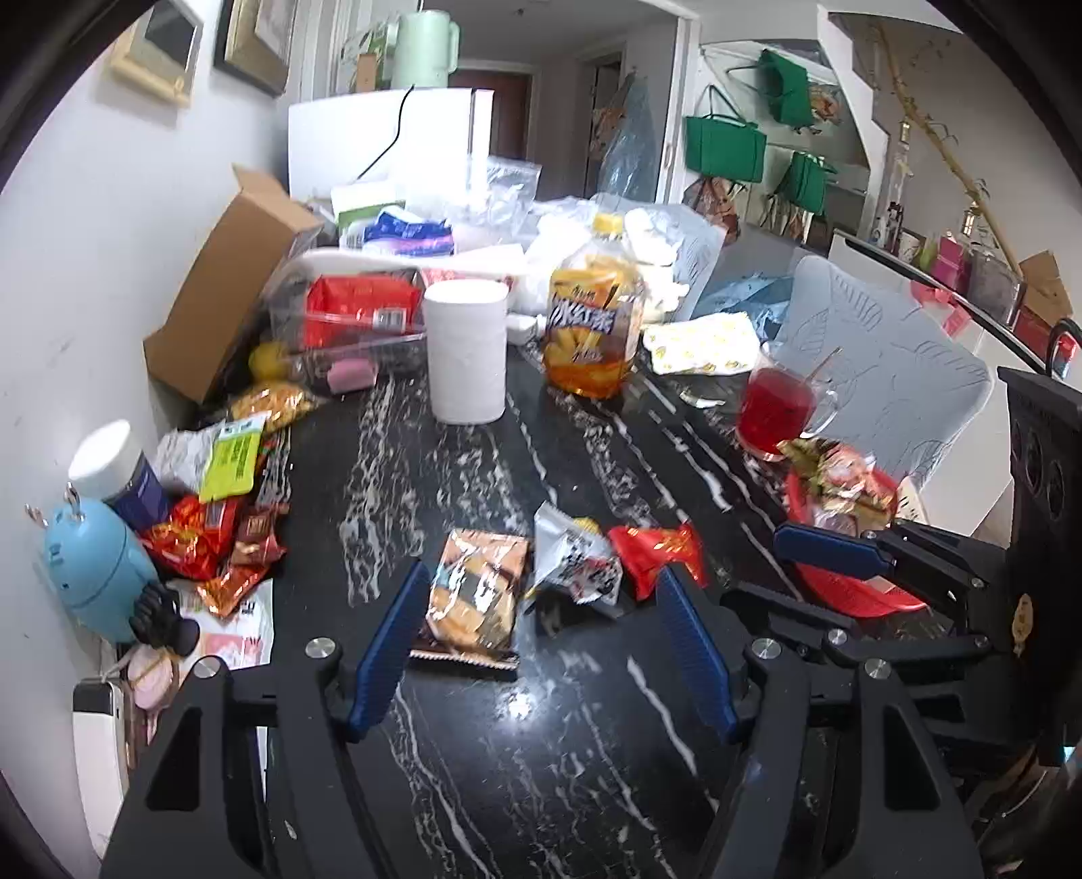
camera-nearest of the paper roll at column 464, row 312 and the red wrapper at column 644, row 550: red wrapper
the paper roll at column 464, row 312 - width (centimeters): 7
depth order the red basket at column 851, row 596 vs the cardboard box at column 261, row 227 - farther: cardboard box
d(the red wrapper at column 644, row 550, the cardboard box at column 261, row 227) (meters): 0.45
